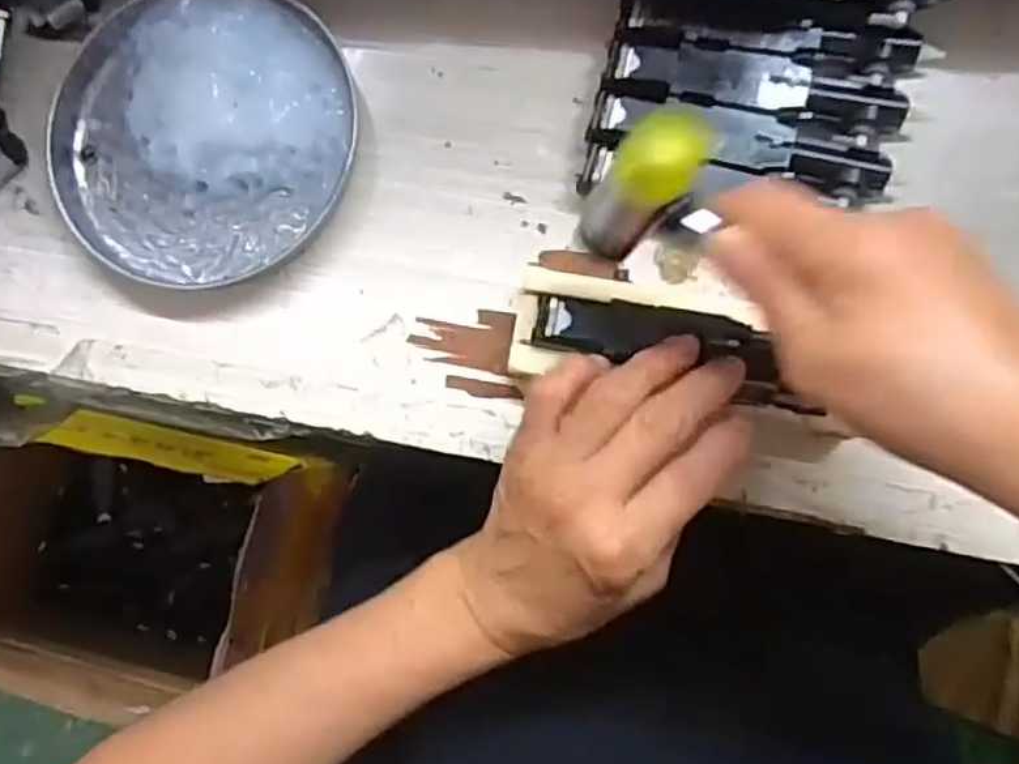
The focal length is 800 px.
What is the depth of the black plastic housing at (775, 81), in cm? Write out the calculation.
Edges: (608, 59), (908, 103)
True size ≈ 12.9 cm
Size in pixels = √((908 − 608)² + (103 − 59)²) = 303 px
Distance = focal length × true size / size in pixels = 800 × 12.9 / 303 = 34.1 cm
